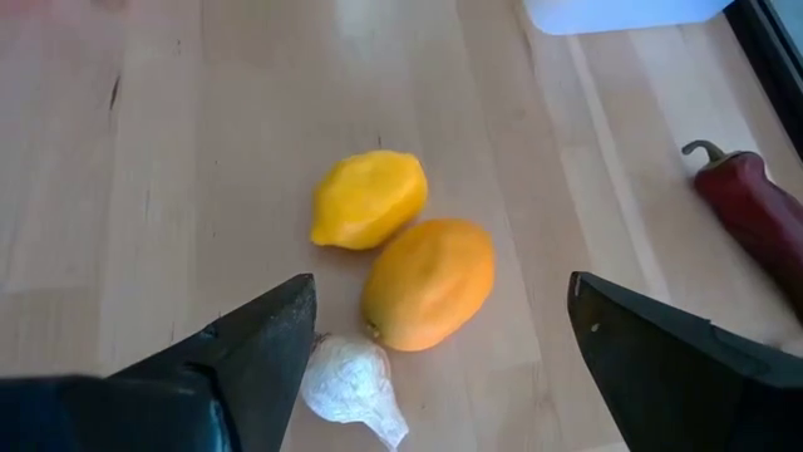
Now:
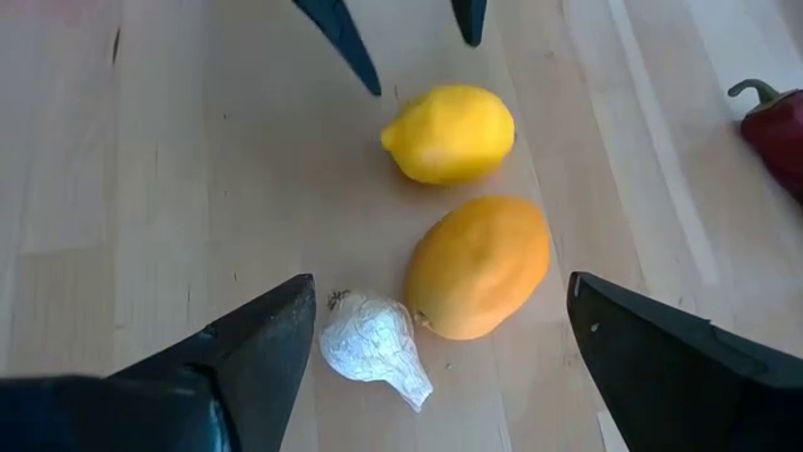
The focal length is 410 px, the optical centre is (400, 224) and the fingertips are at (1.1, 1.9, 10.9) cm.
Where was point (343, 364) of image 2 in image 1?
[321, 406]
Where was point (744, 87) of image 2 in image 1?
[696, 146]
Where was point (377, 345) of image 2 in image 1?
[355, 388]
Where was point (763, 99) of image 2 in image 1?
[712, 158]
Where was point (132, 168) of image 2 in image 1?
[123, 210]
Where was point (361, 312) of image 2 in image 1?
[341, 354]
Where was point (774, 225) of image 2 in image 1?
[727, 274]
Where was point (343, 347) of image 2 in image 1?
[322, 389]
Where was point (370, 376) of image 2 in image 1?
[348, 417]
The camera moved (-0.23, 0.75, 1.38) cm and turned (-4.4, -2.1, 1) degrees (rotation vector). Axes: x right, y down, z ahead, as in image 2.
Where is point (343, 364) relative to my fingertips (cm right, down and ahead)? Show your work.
Same point in image 1: (321, 406)
Lens distortion: small
Corrected for the turn = (321, 406) rotated by (4.4, 2.1, -1) degrees = (341, 370)
Shift in y = 370 - 364 = 6 px, too small to triangulate
Depth by eye ≈ 17.4 cm
Right of the camera = (x - centre x) · depth / focal length = (343 - 400) · 17.4 / 410 = -2.4 cm
Down from the camera = (y - centre y) · depth / focal length = (364 - 224) · 17.4 / 410 = 5.9 cm
From the fingertips = (right, down, depth) - fingertips = (-2.4, 5.9, 17.4) - (1.1, 1.9, 10.9) = (-3.5, 4.0, 6.5) cm
Would closing now pinch that exact spot? no
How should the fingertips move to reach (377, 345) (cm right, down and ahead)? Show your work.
Same point in image 1: (355, 388)
Lens distortion: small
Corrected for the turn = (355, 388) rotated by (4.4, 2.1, -1) degrees = (374, 353)
Shift in y = 353 - 345 = 8 px, too small to triangulate
Depth by eye ≈ 17.4 cm
Right of the camera = (x - centre x) · depth / focal length = (377 - 400) · 17.4 / 410 = -1.0 cm
Down from the camera = (y - centre y) · depth / focal length = (345 - 224) · 17.4 / 410 = 5.1 cm
From the fingertips = (right, down, depth) - fingertips = (-1.0, 5.1, 17.4) - (1.1, 1.9, 10.9) = (-2.1, 3.2, 6.5) cm
Would closing now pinch that exact spot? no
